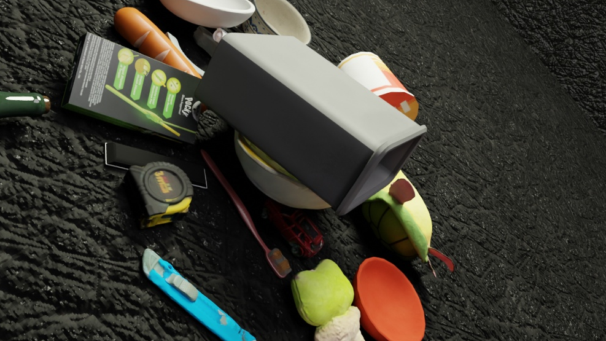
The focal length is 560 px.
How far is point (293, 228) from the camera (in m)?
0.684
